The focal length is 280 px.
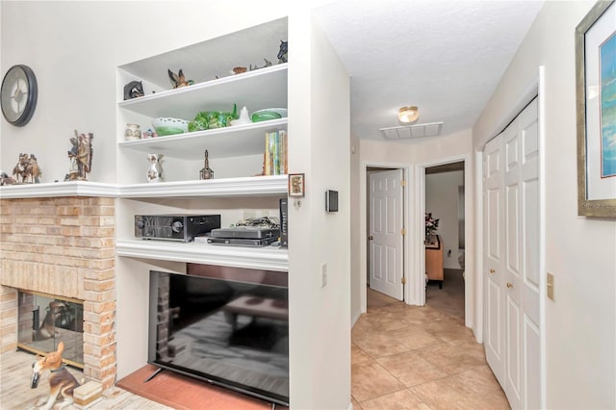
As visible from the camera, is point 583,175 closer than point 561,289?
Yes

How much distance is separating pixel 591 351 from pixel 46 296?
3.56 m

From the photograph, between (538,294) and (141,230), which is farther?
(141,230)

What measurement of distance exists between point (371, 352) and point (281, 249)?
1.82 metres

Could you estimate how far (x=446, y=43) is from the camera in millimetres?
1599

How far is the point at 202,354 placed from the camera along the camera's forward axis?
1.97m

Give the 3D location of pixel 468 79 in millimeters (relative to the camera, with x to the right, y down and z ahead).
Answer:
(1173, -919, 2029)

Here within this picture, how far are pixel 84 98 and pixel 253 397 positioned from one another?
247 centimetres

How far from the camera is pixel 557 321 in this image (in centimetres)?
121

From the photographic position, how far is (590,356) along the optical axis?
96cm

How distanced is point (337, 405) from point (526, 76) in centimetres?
220

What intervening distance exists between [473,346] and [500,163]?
6.12 ft

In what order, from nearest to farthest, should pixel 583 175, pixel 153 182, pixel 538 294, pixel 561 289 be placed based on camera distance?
pixel 583 175
pixel 561 289
pixel 538 294
pixel 153 182

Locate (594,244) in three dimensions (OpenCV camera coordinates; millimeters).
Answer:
(969, 135, 938)

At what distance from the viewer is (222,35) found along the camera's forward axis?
1.59 meters

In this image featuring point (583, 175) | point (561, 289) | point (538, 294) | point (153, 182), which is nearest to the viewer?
point (583, 175)

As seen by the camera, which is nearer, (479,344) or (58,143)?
(58,143)

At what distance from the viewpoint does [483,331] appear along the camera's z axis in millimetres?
2770

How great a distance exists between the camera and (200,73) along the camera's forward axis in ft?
6.62

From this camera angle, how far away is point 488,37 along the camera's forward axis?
1.53 metres

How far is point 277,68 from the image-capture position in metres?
1.47

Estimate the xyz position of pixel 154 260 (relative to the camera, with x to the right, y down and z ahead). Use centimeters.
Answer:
(-120, 43, 217)

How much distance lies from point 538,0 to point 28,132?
3.66 m
